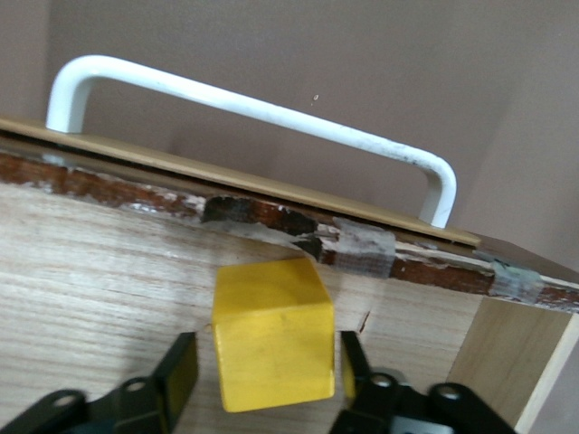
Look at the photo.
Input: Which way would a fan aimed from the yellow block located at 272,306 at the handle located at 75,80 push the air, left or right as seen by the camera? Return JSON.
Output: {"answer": "left"}
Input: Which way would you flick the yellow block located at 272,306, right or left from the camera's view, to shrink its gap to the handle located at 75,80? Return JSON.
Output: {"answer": "left"}
